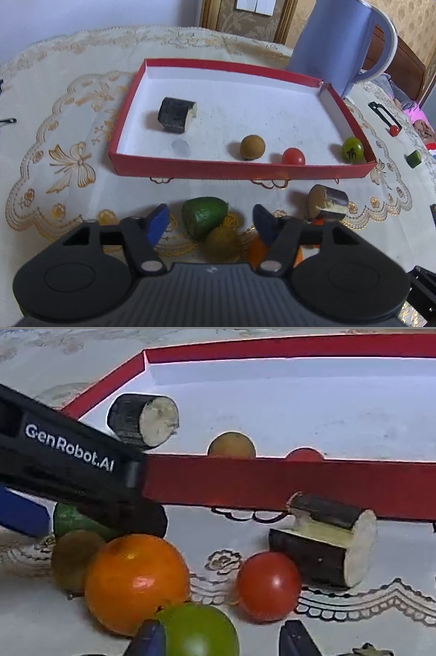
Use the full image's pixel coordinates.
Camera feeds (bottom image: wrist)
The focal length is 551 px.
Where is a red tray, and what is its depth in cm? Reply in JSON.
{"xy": [346, 483], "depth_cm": 25.6}
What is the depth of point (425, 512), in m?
0.25
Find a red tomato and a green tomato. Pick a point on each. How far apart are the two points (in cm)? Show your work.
Red tomato: pixel (267, 588), depth ≈ 21.0 cm
Green tomato: pixel (197, 652), depth ≈ 17.8 cm
Difference in the image plane ≈ 3.1 cm
Depth difference = 21.0 - 17.8 = 3.2 cm
Total distance = √(difference in the image plane² + depth difference²) = √(3.1² + 3.2²) = 4.5 cm
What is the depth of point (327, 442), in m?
0.34
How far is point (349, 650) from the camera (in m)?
0.20
